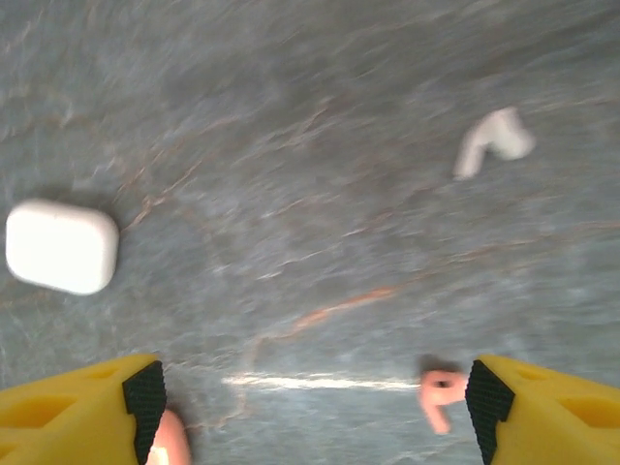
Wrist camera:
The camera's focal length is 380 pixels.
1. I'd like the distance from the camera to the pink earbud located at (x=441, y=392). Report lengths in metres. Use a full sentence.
In this image, the depth of the pink earbud located at (x=441, y=392) is roughly 0.172m.
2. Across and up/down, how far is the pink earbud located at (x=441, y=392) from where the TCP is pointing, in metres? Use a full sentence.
To point right at the pink earbud located at (x=441, y=392), I need to shift 0.058m right and 0.070m down.
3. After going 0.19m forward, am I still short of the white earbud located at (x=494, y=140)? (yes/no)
no
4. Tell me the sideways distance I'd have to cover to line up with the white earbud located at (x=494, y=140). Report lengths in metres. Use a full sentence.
The lateral offset of the white earbud located at (x=494, y=140) from the gripper fingertips is 0.078m right.
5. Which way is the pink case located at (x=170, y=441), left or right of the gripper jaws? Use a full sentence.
Aligning the TCP with the pink case located at (x=170, y=441) requires a shift to the left.
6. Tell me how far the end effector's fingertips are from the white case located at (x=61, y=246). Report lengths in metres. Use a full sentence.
The white case located at (x=61, y=246) sits 0.165m from the gripper's fingertips.
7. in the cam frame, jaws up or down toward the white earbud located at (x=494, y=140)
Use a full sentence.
To point straight at the white earbud located at (x=494, y=140), the robot's hand shifts in its camera picture up.
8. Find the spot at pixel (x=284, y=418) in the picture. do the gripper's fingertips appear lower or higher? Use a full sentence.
In the picture, the gripper's fingertips appear higher than the spot at pixel (x=284, y=418).
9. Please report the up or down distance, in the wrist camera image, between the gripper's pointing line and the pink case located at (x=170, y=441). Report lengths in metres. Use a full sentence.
In the gripper's frame, the pink case located at (x=170, y=441) sits relative to its pointing line, up or down, at 0.112m down.
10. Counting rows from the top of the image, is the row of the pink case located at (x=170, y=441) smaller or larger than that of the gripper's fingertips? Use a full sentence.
The row number is larger for the pink case located at (x=170, y=441).
